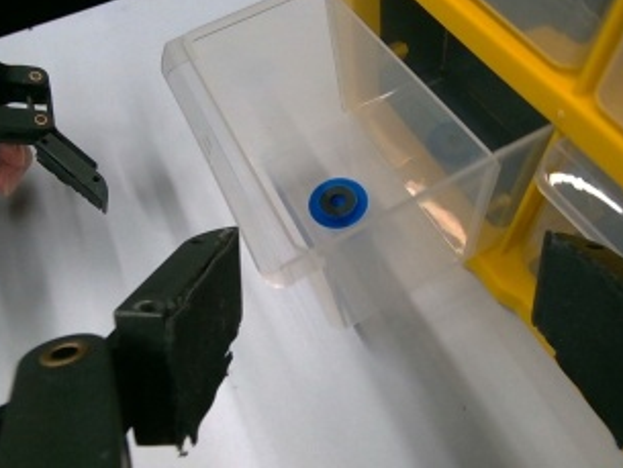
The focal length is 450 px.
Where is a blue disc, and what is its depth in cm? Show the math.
Pixel: (338, 199)
Endpoints: (309, 203), (366, 203)
Apparent size = 366 - 309 = 57 px
True size ≈ 2.8 cm
Distance from the camera = focal length · true size / apparent size = 450 · 2.8 / 57 = 22.1 cm
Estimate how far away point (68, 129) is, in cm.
30.6
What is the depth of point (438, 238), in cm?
16.5
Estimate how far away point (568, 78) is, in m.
0.129
